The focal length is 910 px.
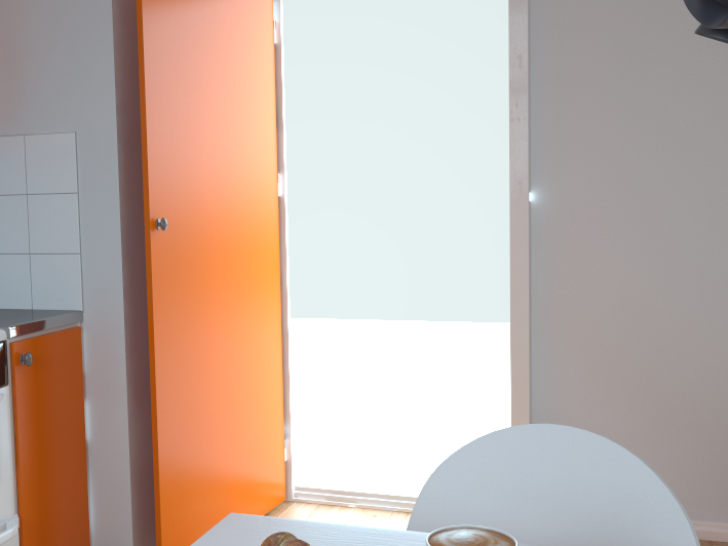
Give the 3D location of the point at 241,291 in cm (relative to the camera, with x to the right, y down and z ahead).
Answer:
(-43, 7, 321)

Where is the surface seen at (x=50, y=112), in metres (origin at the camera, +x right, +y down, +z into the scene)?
(-0.96, -0.50, 2.74)

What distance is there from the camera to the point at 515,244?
328 cm

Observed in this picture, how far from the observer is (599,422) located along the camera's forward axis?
10.8 ft

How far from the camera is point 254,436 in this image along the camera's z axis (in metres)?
3.31

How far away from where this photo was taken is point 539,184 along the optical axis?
327cm

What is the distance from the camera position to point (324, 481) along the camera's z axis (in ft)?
24.2

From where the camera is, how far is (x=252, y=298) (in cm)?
328

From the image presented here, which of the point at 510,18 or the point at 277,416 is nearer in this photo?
the point at 510,18

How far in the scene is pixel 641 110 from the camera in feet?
10.4

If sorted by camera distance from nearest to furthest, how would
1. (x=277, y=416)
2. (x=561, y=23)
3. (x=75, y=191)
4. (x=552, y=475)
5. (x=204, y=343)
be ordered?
1. (x=552, y=475)
2. (x=75, y=191)
3. (x=204, y=343)
4. (x=561, y=23)
5. (x=277, y=416)

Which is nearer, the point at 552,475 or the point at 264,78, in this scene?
the point at 552,475

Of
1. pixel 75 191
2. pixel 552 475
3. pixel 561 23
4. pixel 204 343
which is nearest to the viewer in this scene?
pixel 552 475

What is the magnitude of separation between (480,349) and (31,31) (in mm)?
11487

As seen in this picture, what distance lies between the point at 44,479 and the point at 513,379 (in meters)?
1.65

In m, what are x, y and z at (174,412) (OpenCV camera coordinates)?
(-0.59, 0.43, 2.80)

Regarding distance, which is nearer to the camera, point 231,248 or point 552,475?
point 552,475

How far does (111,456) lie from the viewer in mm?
2780

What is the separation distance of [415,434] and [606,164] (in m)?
5.96

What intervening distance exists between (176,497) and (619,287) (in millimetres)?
1658

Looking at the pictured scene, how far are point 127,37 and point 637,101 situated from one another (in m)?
1.70

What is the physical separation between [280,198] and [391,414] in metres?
6.46

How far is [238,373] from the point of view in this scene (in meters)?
3.19
